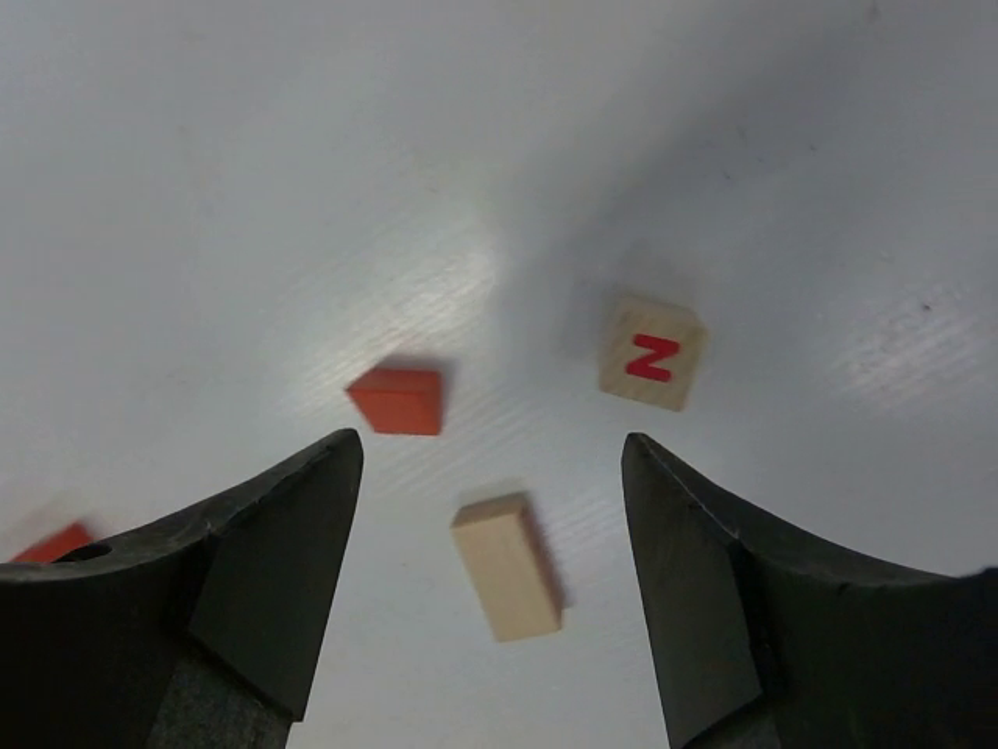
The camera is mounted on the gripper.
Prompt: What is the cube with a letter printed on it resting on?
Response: The cube is resting on a pale, slightly shiny surface.

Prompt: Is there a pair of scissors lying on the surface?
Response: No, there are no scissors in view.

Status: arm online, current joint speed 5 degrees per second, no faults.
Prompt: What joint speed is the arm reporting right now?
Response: The arm is reporting a joint speed of 5 degrees per second.

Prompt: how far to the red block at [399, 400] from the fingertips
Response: I estimate 8.6 cm.

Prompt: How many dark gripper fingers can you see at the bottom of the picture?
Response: Two fingers

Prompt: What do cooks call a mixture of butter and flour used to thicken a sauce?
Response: A roux

